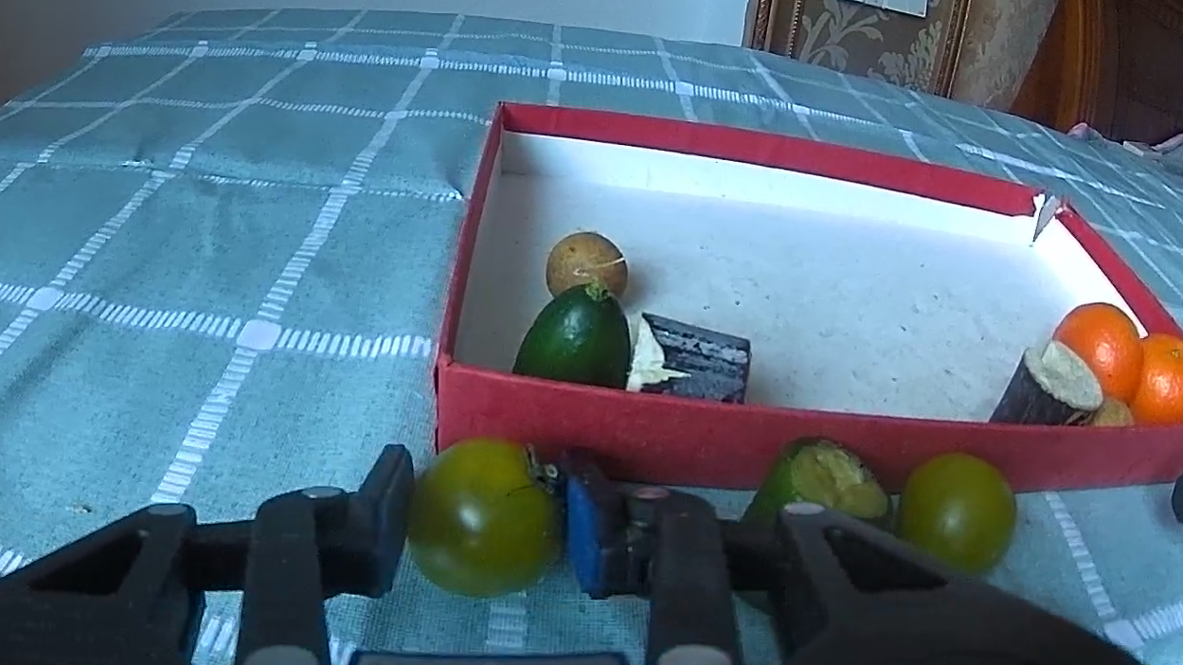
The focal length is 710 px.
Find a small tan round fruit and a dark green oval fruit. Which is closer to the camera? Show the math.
Small tan round fruit: at (585, 257), depth ≈ 22.2 cm
Dark green oval fruit: at (581, 333), depth ≈ 17.5 cm
Comparison: 17.5 < 22.2
Answer: dark green oval fruit
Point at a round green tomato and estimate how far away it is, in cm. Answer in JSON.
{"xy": [486, 530], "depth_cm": 12.9}
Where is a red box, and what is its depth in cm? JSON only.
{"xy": [696, 201], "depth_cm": 30.7}
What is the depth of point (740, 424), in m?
0.15
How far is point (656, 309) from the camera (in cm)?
23.6
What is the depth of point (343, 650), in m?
0.13
